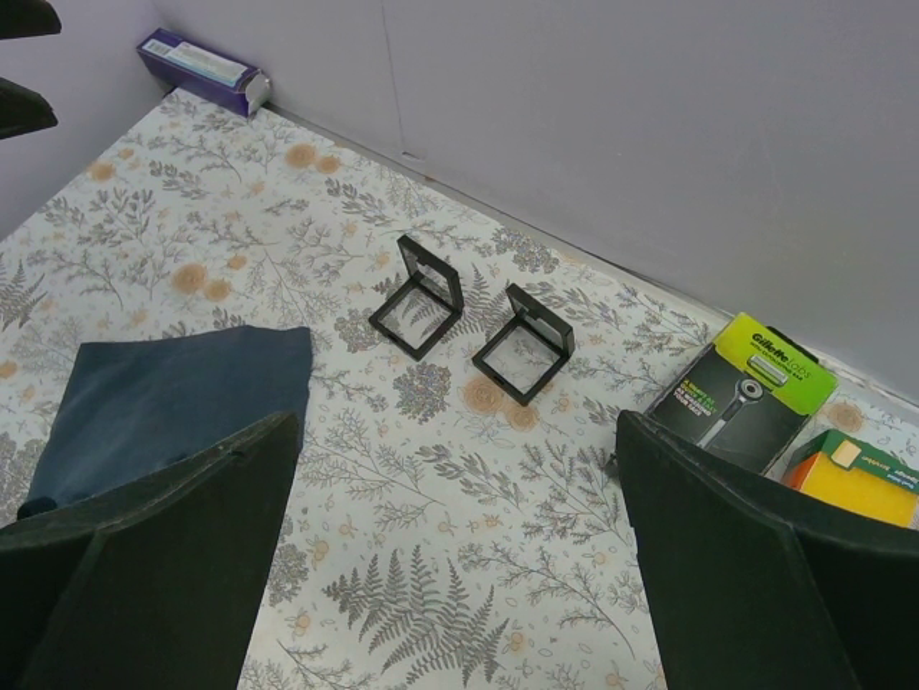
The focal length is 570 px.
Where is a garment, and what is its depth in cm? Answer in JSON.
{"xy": [148, 403], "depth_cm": 55.7}
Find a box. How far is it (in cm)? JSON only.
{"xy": [754, 387], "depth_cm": 44.4}
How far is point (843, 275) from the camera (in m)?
0.420
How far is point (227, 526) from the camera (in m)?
0.105
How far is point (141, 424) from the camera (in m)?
0.546
